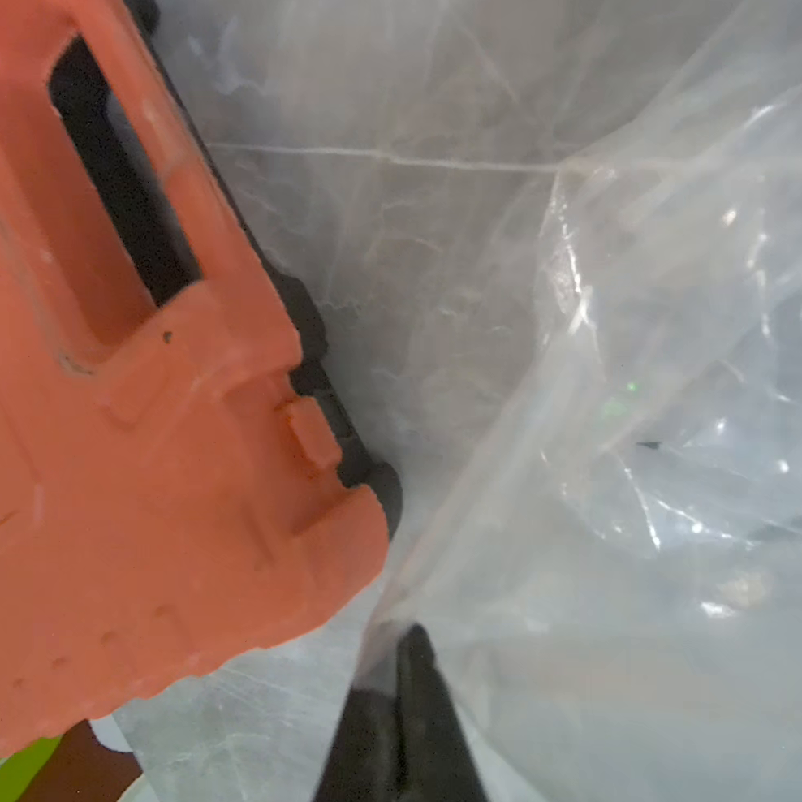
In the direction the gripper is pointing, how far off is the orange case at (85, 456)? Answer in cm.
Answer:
I'd say 6.3 centimeters.
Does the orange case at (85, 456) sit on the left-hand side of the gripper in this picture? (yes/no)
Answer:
Yes.
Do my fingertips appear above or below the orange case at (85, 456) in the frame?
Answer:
The fingertips appear below the orange case at (85, 456) in the frame.
